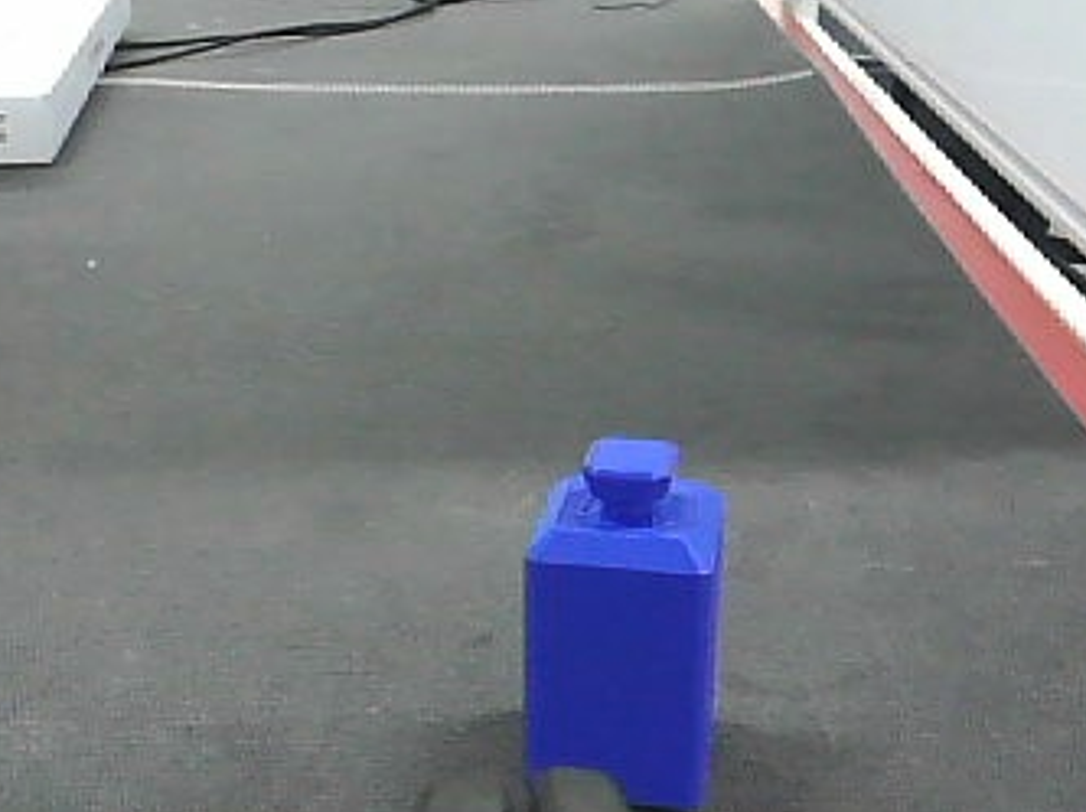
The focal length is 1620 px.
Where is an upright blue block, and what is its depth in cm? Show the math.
Pixel: (624, 634)
Endpoints: (526, 618), (718, 630)
Apparent size = sqrt((718 - 526)^2 + (630 - 618)^2) = 192 px
Physical size: about 4.6 cm
Depth = focal length * physical size / apparent size = 1620 * 4.6 / 192 = 38.8 cm
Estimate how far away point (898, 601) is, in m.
0.512
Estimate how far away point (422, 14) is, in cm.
163.3
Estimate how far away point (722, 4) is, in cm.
165.5
